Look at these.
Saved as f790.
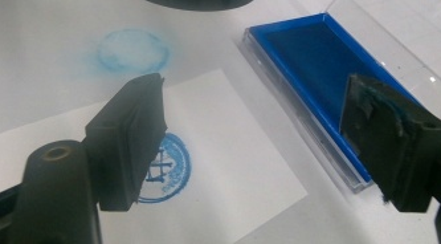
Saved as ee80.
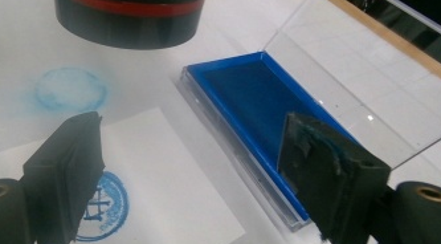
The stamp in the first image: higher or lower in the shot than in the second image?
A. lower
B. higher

B

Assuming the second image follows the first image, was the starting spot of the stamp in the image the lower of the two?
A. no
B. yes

A

